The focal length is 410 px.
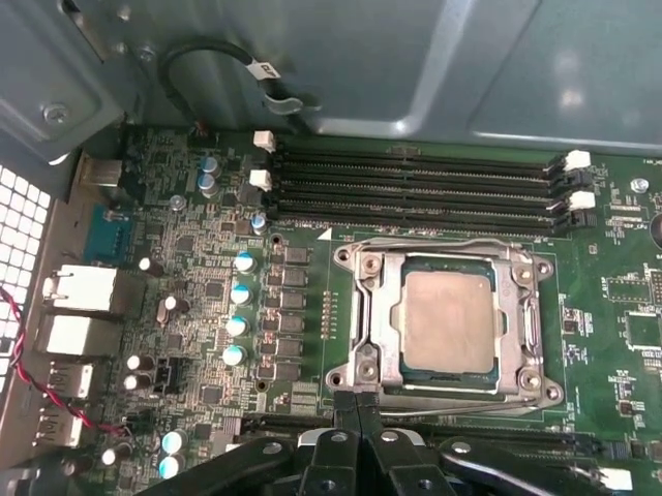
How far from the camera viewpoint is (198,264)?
19.1cm

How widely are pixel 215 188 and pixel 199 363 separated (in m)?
0.081

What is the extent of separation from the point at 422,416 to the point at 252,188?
0.125 meters

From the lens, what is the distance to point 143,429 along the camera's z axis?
0.546 feet

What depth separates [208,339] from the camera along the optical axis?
18.2cm

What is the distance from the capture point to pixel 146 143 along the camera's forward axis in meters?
0.207

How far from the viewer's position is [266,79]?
17.5 cm

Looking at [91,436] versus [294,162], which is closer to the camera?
[91,436]

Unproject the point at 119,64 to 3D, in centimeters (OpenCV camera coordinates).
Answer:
(-7.7, -6.9, 15.0)

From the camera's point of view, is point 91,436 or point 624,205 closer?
point 91,436

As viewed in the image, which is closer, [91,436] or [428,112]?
[91,436]

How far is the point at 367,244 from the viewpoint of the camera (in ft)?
0.622

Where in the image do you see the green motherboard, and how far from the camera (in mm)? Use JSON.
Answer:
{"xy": [621, 311], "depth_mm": 187}

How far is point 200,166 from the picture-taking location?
0.641 feet

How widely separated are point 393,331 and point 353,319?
0.018 meters

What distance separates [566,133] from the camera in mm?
198

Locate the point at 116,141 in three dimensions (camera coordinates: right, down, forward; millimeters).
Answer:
(-103, -54, 198)

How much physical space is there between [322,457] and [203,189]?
5.35 inches
